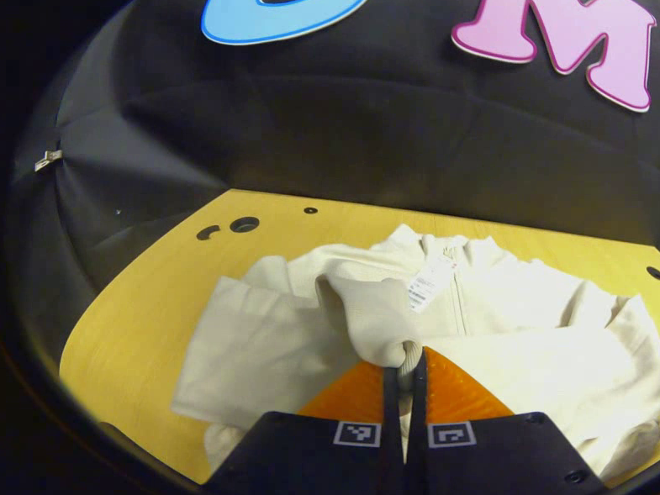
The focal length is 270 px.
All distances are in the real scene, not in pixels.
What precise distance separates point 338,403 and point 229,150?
54.2 centimetres

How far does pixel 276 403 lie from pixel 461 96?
1.476 feet

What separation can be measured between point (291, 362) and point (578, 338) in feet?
0.953

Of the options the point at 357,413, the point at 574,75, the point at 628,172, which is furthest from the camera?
the point at 628,172

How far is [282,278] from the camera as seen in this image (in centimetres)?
33.0

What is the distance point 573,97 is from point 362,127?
1.095 feet

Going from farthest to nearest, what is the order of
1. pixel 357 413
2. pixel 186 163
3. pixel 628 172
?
pixel 186 163
pixel 628 172
pixel 357 413

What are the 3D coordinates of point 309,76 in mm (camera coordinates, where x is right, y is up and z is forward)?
(-52, 285, 329)

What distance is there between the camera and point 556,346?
0.180 meters

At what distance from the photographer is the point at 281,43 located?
0.291 metres

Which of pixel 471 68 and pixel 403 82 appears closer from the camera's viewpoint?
pixel 471 68

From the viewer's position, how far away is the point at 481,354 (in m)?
0.199

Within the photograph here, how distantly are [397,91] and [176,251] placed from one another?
469mm

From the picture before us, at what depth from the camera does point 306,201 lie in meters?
0.560

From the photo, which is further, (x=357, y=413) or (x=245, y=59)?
(x=245, y=59)

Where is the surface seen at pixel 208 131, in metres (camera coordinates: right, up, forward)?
(-0.269, 0.253, 0.466)

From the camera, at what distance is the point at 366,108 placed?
0.349 meters

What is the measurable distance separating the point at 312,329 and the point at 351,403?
161 mm

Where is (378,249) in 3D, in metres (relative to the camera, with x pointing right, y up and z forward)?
(0.070, -0.003, 0.385)

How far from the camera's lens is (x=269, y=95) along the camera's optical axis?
374mm

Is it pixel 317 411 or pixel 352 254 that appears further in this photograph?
pixel 352 254

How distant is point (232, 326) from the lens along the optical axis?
255mm

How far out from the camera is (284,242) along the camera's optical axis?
1.451 ft
